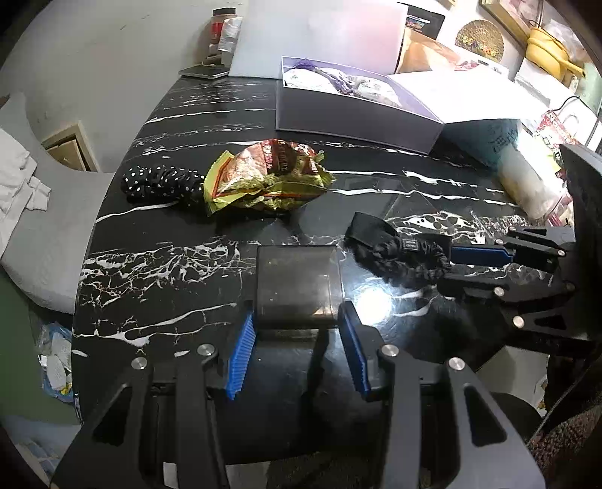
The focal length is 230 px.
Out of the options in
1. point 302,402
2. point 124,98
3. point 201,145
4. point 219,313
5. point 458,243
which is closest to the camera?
point 302,402

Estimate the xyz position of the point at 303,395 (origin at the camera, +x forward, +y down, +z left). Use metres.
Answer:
(0.112, 0.088, -0.003)

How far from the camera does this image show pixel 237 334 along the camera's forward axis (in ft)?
0.28

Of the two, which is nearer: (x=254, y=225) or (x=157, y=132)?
(x=254, y=225)

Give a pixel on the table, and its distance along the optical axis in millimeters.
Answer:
(376, 181), 229 millimeters

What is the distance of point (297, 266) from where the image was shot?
0.385 ft

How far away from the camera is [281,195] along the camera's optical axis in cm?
16.7

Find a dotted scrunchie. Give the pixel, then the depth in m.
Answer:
(158, 182), 0.159 m

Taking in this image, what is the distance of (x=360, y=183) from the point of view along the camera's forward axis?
222 mm

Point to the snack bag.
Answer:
(263, 175)

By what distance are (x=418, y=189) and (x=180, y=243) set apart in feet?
0.81

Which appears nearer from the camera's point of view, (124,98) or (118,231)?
(118,231)

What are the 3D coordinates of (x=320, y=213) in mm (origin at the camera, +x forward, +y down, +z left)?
(190, -24, -19)

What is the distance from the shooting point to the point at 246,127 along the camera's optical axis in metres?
0.26

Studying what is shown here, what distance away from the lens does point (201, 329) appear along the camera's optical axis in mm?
125

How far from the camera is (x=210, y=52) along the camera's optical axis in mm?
425

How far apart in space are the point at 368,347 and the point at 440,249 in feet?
0.42

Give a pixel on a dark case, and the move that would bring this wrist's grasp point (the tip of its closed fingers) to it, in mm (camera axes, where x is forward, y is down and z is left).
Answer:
(297, 288), offset (-20, -13, 0)

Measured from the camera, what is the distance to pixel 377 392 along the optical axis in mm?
61

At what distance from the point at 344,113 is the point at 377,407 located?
291mm

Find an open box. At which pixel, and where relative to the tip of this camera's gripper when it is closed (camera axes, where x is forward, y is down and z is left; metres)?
(354, 113), offset (0.113, -0.192, -0.069)
